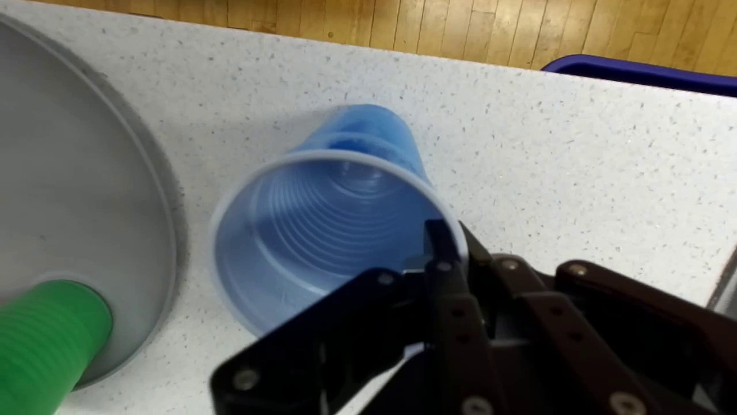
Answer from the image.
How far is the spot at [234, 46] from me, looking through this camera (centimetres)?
Approximately 23.4 centimetres

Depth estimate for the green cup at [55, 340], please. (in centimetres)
Approximately 24.1 centimetres

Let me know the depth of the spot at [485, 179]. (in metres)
Approximately 0.260 metres

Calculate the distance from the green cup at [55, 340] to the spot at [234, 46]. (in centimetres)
Approximately 19.5 centimetres

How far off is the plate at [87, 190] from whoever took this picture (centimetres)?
Approximately 25.9 centimetres

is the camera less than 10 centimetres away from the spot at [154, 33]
Nope

